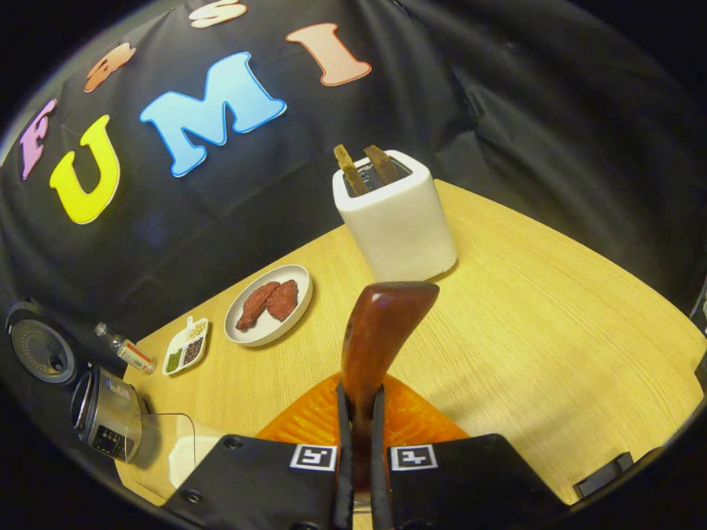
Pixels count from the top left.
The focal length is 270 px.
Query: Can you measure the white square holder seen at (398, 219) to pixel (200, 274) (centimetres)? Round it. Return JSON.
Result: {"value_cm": 66}
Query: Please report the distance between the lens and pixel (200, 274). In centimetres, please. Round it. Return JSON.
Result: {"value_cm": 69}
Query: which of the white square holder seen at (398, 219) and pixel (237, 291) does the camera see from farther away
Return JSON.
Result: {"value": "pixel (237, 291)"}
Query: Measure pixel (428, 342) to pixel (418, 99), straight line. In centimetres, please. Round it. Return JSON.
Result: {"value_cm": 76}
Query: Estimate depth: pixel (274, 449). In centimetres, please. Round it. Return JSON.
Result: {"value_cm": 6}
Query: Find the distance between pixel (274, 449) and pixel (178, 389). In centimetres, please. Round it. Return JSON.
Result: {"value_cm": 51}
